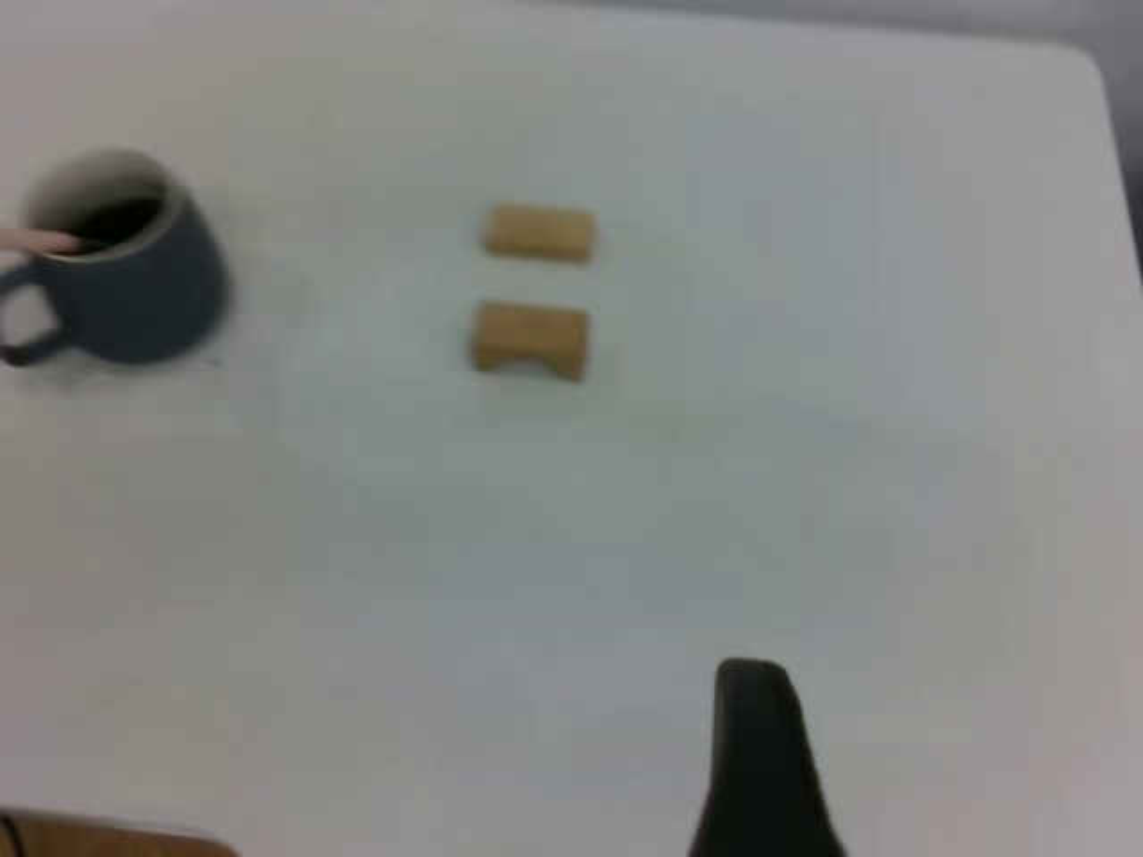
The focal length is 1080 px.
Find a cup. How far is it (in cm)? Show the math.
Location: (127, 277)
Edges: (111, 150), (114, 363)
Size in the image = √((114 − 111)² + (363 − 150)²) = 213 px
Physical size ≈ 11.2 cm
Depth = focal length × physical size / size in the image = 1080 × 11.2 / 213 = 56.8 cm
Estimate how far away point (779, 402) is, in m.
0.585
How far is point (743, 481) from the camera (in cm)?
55.9
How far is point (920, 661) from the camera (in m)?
0.511
